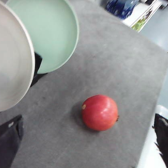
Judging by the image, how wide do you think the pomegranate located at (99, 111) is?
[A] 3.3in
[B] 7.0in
A
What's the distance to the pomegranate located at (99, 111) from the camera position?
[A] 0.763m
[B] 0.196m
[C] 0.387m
C
